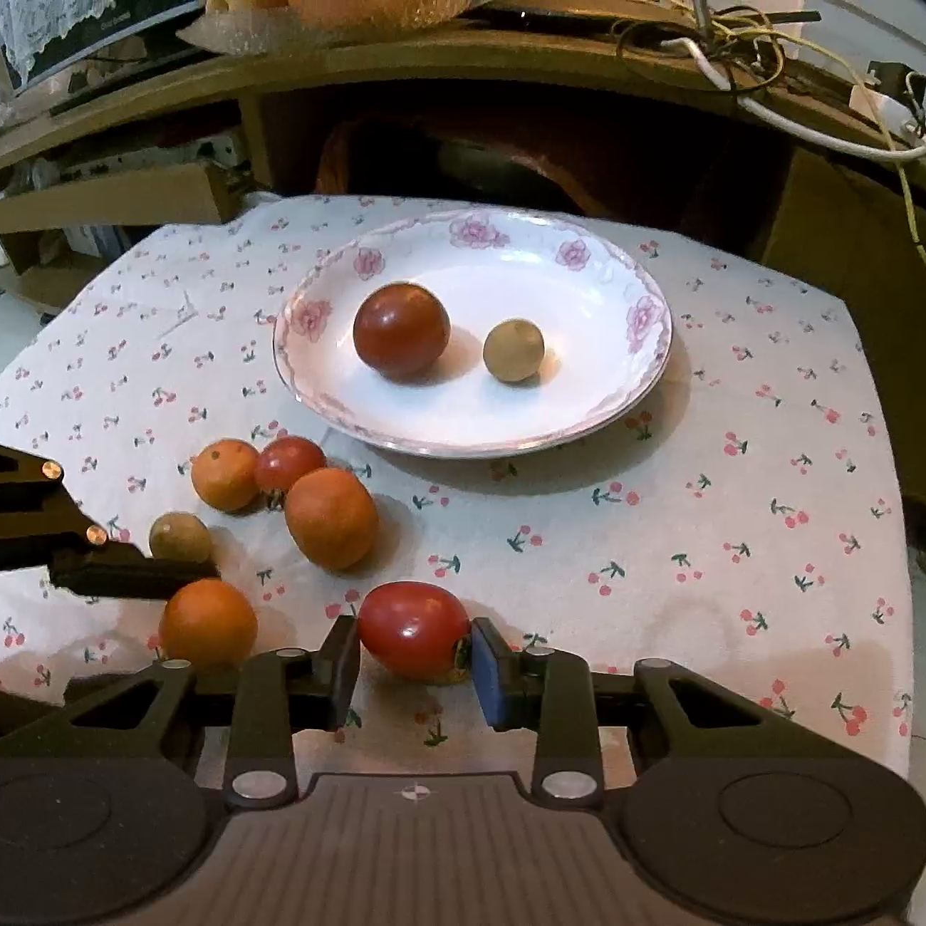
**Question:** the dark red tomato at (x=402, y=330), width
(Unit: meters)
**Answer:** Something like 0.043 m.

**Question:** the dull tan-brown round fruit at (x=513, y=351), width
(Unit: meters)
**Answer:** Something like 0.027 m.

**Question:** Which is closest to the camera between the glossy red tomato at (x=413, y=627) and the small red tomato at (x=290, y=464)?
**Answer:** The glossy red tomato, it seems.

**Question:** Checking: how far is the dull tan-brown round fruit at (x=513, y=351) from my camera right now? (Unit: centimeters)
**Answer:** 21.5 cm, roughly.

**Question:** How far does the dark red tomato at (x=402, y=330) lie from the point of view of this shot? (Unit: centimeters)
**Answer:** 21.5 cm from the camera.

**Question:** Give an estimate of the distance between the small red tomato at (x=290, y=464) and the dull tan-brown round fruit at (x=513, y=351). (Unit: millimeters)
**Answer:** The distance is about 103 mm.

